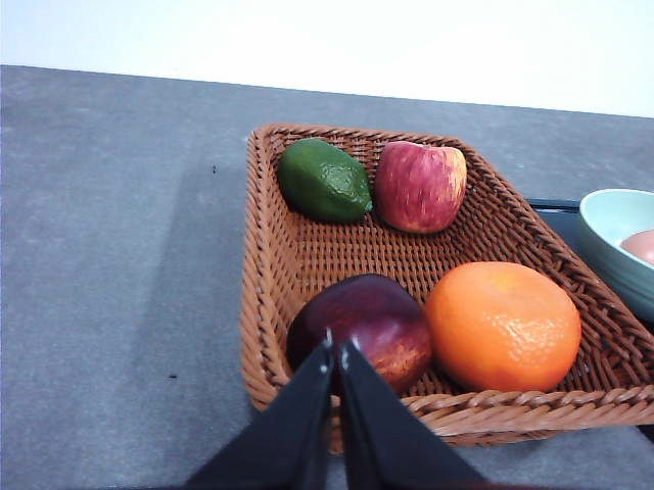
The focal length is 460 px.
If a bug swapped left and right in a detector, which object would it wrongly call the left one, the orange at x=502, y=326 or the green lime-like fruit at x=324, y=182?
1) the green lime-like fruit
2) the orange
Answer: 2
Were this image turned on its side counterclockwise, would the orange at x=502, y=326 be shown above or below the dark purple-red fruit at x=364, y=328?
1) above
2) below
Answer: 1
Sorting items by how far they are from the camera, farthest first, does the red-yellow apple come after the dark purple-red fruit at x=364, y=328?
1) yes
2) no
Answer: 2
